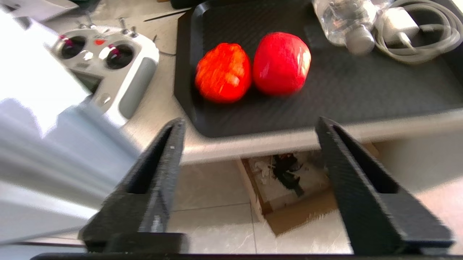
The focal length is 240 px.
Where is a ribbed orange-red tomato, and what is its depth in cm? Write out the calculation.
Pixel: (223, 72)
Endpoints: (220, 103), (227, 42)
Span in pixels = √((227 − 220)² + (103 − 42)²) = 61 px
Real span ≈ 8.9 cm
Distance = focal length × real span ÷ span in pixels = 240 × 8.9 ÷ 61 = 35.0 cm
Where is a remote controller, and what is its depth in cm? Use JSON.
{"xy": [105, 65], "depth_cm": 37.9}
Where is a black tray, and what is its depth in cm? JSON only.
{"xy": [362, 93], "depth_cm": 34.8}
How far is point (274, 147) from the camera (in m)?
0.346
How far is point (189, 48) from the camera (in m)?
0.413
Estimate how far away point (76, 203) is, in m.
0.265
